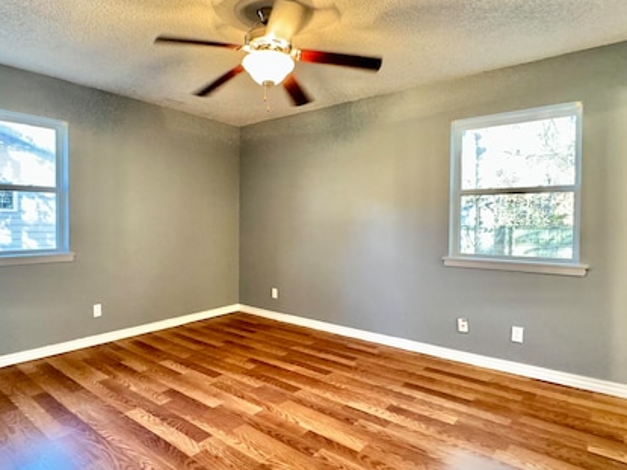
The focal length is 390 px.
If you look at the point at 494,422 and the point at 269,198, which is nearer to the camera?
the point at 494,422

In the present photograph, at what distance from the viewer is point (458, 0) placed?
2281 millimetres

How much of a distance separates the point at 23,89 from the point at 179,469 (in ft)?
10.5

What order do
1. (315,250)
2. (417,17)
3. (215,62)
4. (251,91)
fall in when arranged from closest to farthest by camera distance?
(417,17) → (215,62) → (251,91) → (315,250)

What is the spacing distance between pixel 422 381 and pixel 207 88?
8.77 feet

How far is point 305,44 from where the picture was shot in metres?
2.73

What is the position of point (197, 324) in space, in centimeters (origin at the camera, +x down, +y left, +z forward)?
(104, 139, 443)

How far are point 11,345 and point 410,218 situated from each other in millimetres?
3676

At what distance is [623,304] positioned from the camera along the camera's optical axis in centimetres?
293

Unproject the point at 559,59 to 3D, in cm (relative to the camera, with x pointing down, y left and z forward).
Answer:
(-132, -181, 309)

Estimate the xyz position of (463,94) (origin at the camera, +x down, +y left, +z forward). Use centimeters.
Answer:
(-121, -126, 346)

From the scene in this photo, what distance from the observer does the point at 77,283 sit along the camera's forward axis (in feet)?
11.3

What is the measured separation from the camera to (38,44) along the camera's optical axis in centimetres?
259

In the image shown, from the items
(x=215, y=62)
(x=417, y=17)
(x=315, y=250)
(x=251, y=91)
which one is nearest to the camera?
(x=417, y=17)

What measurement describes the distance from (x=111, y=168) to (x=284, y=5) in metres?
2.52

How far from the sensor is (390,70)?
10.7 feet

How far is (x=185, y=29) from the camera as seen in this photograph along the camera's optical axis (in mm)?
2441

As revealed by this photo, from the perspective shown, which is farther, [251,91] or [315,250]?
[315,250]

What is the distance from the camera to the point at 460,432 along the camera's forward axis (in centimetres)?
233

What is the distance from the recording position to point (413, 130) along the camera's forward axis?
147 inches

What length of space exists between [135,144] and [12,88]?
112cm

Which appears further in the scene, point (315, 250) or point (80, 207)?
point (315, 250)

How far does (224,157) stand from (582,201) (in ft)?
12.1
